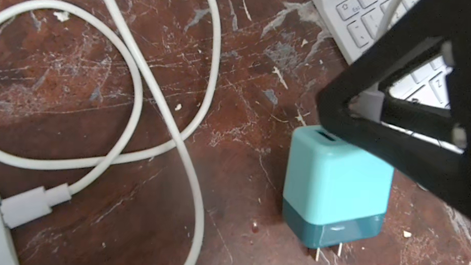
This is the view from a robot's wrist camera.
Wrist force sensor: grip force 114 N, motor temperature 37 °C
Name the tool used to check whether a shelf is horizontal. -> A spirit level
Distance of the charger at (x=332, y=189) from the lens? A rough figure will do. Say it as you would aloud. -> Six inches.
the charger at (x=332, y=189), width
A rough figure will do. Say it as you would aloud. -> Two inches.
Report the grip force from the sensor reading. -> 114 N
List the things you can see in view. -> A white cable with a connector, a teal charger, part of a white keyboard and a black gripper are in view.
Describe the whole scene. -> A dark reddish-brown surface with pale veins and scuffs holds a looped white cable and a two-tone teal plug adapter. Part of a white keyboard shows at the top right, and the black gripper reaches in from the right.
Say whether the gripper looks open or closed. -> The gripper's black jaws look open, with a gap between them.
